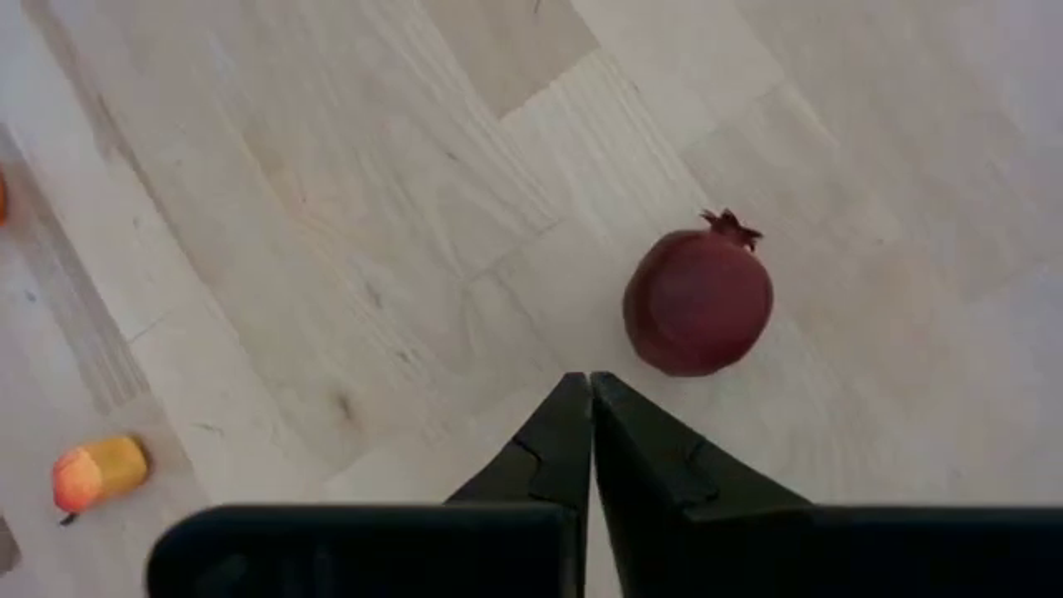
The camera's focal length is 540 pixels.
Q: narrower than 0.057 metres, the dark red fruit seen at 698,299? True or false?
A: true
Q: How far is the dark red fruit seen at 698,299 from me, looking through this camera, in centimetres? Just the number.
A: 15.3
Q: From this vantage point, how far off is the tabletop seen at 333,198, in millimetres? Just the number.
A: 216
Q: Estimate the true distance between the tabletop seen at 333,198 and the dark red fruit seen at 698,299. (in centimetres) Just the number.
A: 14.9
